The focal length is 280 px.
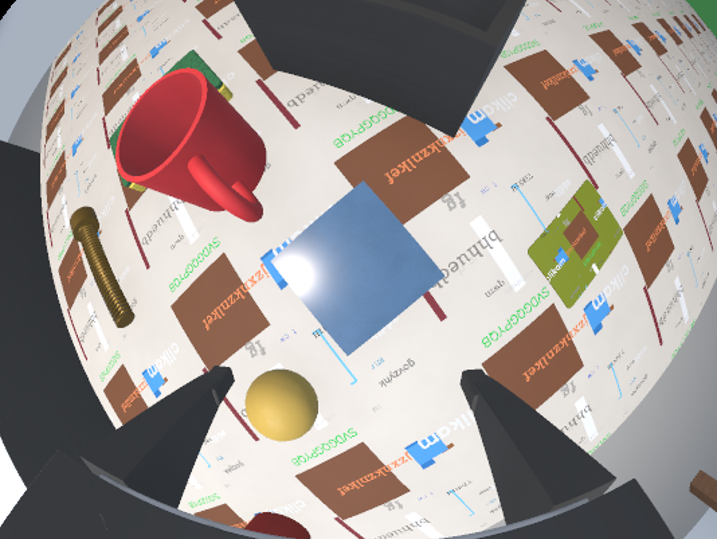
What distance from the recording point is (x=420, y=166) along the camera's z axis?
169 mm

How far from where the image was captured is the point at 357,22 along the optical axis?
0.102 meters

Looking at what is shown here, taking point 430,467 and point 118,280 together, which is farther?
point 118,280

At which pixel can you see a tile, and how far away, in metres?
(356,268), 0.164 metres

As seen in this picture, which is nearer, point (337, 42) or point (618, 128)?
point (337, 42)

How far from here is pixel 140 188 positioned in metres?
0.183

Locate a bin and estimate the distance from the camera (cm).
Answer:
(388,32), 10.2 cm

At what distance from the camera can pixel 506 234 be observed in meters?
0.162

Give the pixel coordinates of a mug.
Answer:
(206,139)

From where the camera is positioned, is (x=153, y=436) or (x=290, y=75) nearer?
(x=153, y=436)

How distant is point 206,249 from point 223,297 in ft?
0.122

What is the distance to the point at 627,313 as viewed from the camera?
0.490ft

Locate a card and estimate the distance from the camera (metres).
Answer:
(576, 243), 0.156 metres

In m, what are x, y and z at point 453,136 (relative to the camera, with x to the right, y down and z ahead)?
(0.061, -0.088, 0.165)

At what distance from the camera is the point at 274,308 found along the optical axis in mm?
175

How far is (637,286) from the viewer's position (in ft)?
0.489

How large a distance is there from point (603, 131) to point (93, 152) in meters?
0.511

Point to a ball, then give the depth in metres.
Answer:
(281, 405), 0.131 metres

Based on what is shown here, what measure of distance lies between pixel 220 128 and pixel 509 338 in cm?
20.7

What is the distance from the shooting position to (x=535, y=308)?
159mm

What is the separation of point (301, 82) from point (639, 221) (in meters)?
0.294

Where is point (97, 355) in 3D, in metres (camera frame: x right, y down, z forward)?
(-0.271, 0.083, 0.194)

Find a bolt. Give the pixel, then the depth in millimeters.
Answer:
[100,265], 171 millimeters
